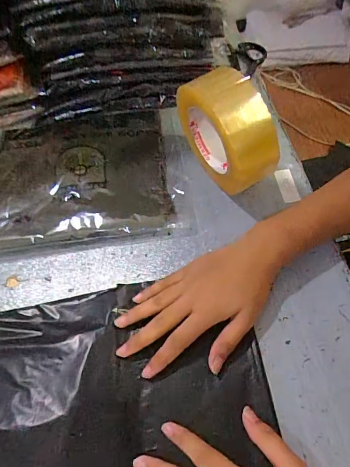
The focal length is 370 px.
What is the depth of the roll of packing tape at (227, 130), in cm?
40.6
